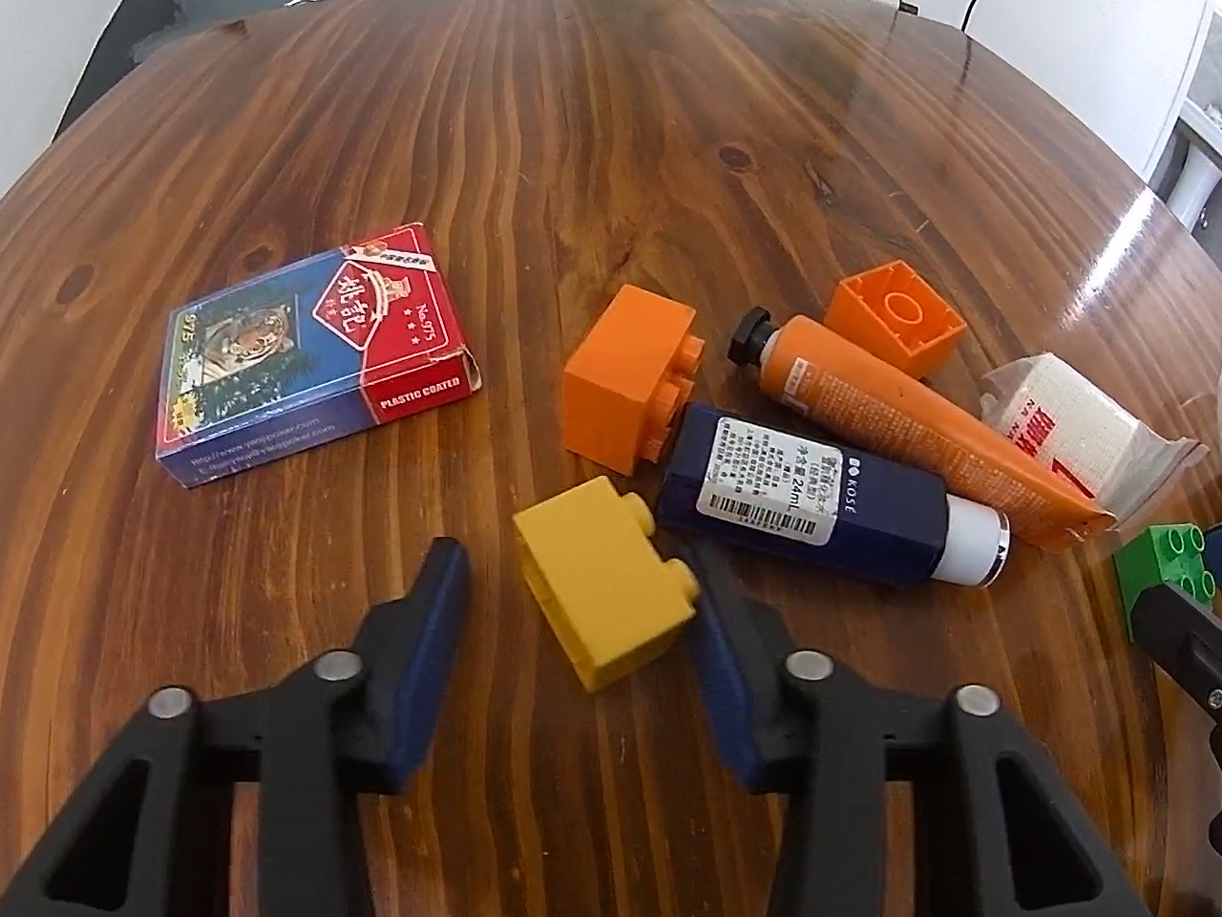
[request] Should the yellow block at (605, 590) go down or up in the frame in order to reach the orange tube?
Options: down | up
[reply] up
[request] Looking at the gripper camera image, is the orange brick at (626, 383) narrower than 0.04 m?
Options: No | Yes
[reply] Yes
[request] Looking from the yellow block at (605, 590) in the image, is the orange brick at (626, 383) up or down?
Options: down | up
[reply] up
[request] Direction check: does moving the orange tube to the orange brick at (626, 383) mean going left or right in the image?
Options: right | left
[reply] left
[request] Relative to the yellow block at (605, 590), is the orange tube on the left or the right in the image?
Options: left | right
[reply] right
